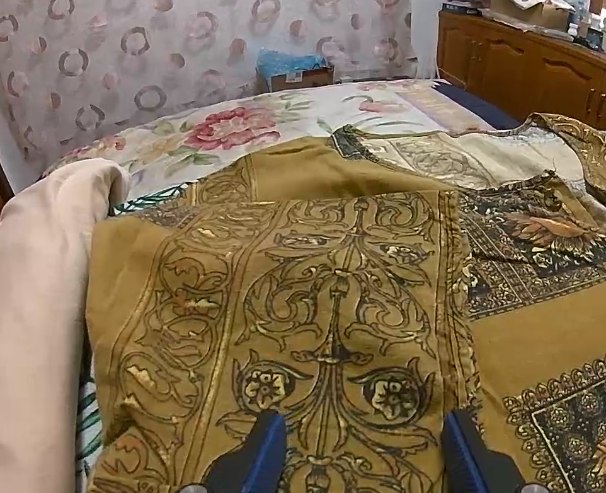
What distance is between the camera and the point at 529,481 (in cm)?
8.8

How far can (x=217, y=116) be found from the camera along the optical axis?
1.185m

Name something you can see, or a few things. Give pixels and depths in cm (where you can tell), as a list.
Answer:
- wall hanging (193, 8): 156.2 cm
- floral quilt (244, 128): 107.2 cm
- beige cloth (4, 355)

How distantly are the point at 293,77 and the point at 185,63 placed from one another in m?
0.546

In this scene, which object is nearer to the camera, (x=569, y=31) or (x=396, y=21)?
(x=569, y=31)

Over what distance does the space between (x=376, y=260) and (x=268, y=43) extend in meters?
1.934

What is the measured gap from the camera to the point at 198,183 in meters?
0.251

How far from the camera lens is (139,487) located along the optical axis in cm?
9.6

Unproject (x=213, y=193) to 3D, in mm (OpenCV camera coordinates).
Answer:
(-57, -35, 240)

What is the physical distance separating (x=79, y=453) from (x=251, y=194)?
0.164 meters

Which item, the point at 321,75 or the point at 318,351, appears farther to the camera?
the point at 321,75

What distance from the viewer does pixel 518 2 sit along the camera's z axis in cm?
126.5

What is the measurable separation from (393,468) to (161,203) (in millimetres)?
198

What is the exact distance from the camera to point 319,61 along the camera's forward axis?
5.861ft

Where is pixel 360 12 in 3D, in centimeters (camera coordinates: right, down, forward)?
(23.6, -124.9, 175.9)

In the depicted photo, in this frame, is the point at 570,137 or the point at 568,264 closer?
the point at 568,264

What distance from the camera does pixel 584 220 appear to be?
0.180 meters

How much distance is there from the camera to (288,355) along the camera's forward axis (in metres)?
0.137
